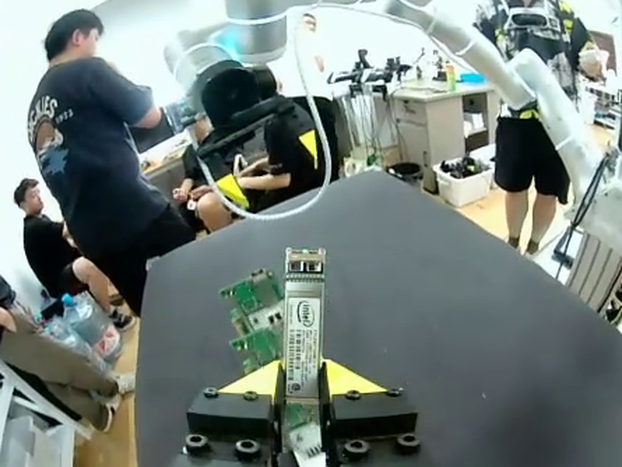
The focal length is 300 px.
- deeper object, the module at [301, 309] vs point [174, 218]: point [174, 218]
- point [529, 357] z distance from camera: 27 centimetres
- measured distance point [414, 165] to the module at [301, 309]: 208 centimetres
